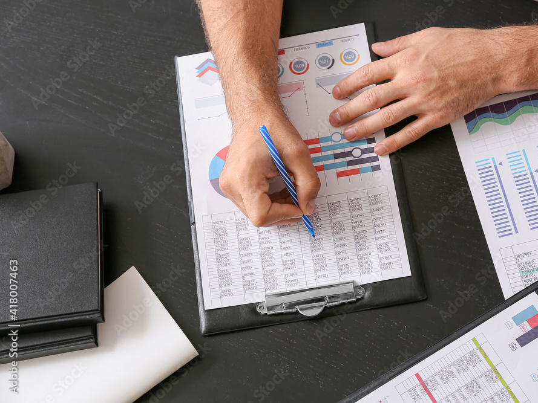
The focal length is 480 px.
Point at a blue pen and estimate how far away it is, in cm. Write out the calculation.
Position in the image: (285, 174)
Edge pixels: (261, 126), (314, 237)
Size in the image = sqrt((314 - 261)^2 + (237 - 126)^2) = 123 px
Real size: about 12.1 cm
Distance from the camera = focal length * real size / size in the image = 480 * 12.1 / 123 = 47.2 cm
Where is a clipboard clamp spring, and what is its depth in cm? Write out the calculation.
Position in the image: (311, 299)
Edge pixels: (256, 307), (364, 290)
Size in the image = sqrt((364 - 256)^2 + (307 - 290)^2) = 109 px
Real size: about 11.0 cm
Distance from the camera = focal length * real size / size in the image = 480 * 11.0 / 109 = 48.4 cm
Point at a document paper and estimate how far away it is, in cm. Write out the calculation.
Position in the image: (334, 159)
Edge pixels: (281, 41), (302, 287)
Size in the image = sqrt((302 - 281)^2 + (287 - 41)^2) = 247 px
Real size: about 26.3 cm
Distance from the camera = focal length * real size / size in the image = 480 * 26.3 / 247 = 51.1 cm
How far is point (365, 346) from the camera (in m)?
0.47
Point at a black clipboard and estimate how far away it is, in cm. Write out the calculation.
Position in the image: (368, 293)
Edge pixels: (196, 283), (414, 242)
Size in the image = sqrt((414 - 196)^2 + (283 - 242)^2) = 222 px
Real size: about 22.3 cm
Distance from the camera = focal length * real size / size in the image = 480 * 22.3 / 222 = 48.2 cm
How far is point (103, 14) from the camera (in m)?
0.59
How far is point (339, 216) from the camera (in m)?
0.50
